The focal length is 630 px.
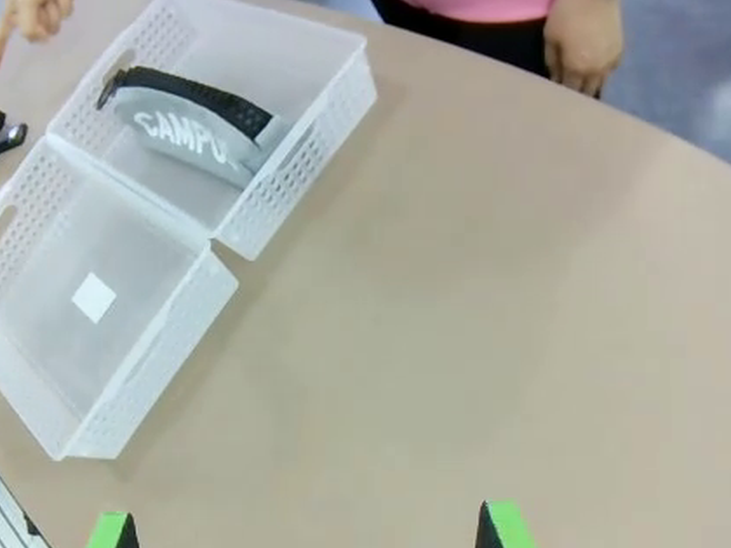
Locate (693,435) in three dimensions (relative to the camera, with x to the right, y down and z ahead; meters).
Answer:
(0.226, 0.103, 0.382)

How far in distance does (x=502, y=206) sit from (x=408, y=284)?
9.8cm

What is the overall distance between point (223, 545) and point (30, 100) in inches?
26.14

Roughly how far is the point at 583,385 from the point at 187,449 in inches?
12.36

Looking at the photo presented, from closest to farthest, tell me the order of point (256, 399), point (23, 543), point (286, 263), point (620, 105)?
point (256, 399) → point (286, 263) → point (23, 543) → point (620, 105)

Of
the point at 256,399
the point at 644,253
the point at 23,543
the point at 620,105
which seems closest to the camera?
the point at 644,253

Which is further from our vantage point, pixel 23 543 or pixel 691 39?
pixel 691 39

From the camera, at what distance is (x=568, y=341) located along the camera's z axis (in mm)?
435

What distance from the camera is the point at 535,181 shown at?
492 mm

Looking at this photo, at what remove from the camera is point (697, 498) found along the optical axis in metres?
0.365

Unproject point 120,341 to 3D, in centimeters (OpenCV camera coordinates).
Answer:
(-22.4, 6.0, 54.9)

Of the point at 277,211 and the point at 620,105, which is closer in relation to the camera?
the point at 277,211

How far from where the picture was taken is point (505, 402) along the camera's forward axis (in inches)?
16.99

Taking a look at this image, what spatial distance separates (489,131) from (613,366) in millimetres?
221

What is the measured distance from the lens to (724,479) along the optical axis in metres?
0.363

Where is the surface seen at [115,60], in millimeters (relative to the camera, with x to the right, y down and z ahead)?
(-264, -240, 626)

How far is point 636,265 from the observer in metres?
0.442

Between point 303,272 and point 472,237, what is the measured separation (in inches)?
5.56

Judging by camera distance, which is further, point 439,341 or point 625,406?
point 439,341

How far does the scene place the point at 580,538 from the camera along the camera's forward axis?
37.8cm

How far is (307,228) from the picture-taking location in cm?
53.8

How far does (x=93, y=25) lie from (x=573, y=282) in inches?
28.55

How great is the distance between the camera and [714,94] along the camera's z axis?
57.40 inches
